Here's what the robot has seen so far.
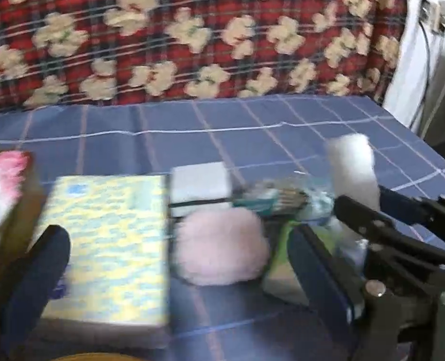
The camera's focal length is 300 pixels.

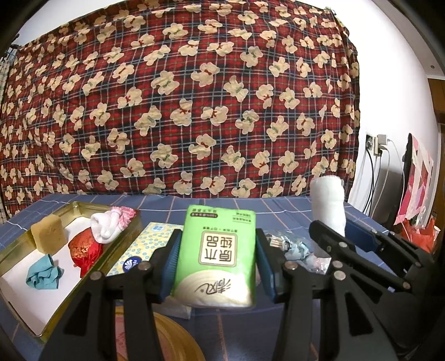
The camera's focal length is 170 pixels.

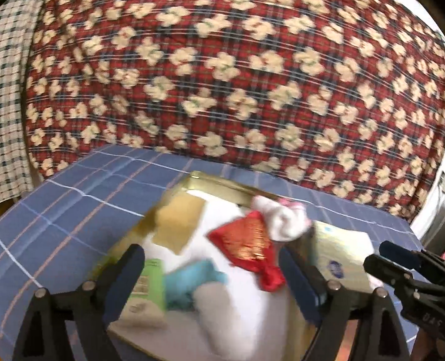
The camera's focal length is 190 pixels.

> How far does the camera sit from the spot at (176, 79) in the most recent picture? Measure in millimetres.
It's 403 mm away.
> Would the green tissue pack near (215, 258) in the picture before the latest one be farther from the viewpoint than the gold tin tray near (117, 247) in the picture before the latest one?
No.
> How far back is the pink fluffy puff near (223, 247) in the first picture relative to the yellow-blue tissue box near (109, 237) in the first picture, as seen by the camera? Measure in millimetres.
Just about 40 mm.
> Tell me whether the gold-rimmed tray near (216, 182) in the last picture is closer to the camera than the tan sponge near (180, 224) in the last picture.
No.
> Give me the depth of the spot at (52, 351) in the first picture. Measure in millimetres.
About 152 mm.
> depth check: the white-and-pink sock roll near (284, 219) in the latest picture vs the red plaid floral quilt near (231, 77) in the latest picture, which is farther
The red plaid floral quilt is farther.
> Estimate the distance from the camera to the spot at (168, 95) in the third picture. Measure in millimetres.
About 425 mm.
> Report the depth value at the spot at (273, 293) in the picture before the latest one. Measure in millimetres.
Roughly 66 mm.
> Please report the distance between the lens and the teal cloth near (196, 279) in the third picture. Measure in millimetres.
Estimated at 173 mm.
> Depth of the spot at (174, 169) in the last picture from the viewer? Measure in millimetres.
436 mm.
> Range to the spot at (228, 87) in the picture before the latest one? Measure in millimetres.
It's 414 mm away.
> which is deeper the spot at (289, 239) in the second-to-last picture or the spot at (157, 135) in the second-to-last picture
Farther: the spot at (157, 135) in the second-to-last picture
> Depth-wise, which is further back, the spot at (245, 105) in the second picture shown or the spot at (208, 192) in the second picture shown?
The spot at (208, 192) in the second picture shown lies farther out.
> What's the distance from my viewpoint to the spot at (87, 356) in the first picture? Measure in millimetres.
About 126 mm.
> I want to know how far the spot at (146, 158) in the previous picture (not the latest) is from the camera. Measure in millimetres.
About 447 mm from the camera.
